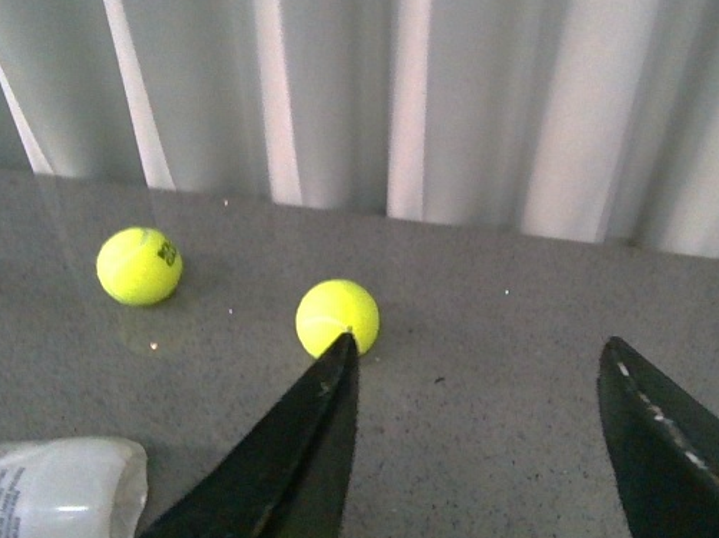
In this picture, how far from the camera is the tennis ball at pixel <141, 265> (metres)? 0.495 metres.
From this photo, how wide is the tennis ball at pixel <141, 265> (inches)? 2.7 inches.
